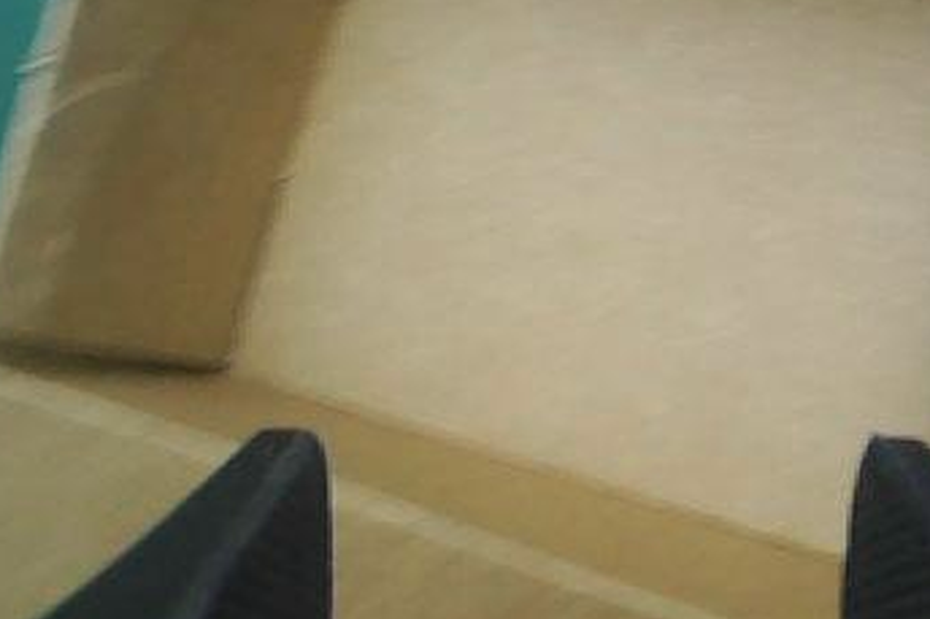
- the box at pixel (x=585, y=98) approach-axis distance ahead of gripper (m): 0.27
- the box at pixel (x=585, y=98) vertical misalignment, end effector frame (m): down by 0.04
